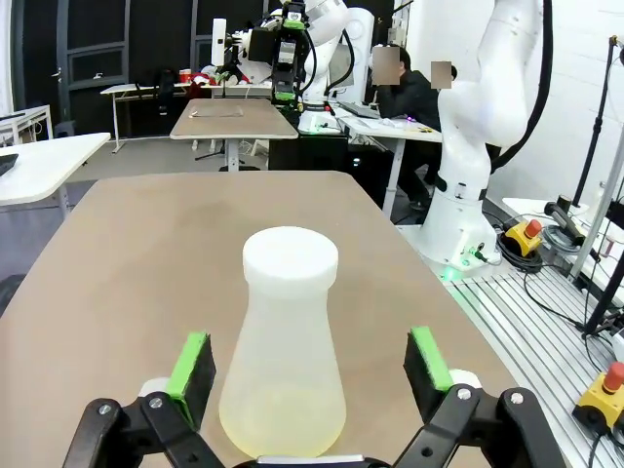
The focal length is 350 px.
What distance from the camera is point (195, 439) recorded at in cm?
8.0

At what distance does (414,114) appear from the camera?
218.8 centimetres

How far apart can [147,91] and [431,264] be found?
12.294 feet

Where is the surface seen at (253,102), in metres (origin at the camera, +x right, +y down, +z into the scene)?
(-0.406, -0.974, 2.353)

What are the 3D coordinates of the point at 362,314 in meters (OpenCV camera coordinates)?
(0.060, 0.086, 0.401)

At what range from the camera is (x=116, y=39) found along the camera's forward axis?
3.363 metres

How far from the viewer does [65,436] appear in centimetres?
21.6

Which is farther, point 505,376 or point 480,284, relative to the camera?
point 480,284

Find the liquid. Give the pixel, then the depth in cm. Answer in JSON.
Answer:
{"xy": [284, 427], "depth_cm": 21.3}

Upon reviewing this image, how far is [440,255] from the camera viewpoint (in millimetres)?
740

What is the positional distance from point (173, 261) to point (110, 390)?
220 mm

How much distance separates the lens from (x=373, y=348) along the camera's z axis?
35.4 centimetres

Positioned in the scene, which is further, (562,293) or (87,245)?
(562,293)

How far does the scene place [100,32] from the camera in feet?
10.659

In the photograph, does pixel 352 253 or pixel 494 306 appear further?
pixel 494 306

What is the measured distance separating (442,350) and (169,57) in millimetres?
4424

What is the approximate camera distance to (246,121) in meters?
1.814

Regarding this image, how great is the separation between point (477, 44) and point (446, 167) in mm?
3197
